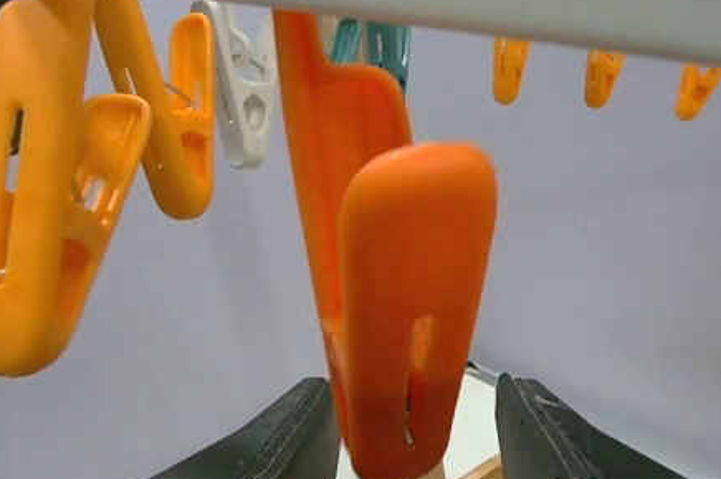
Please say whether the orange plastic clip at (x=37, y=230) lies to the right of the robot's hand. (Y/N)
N.

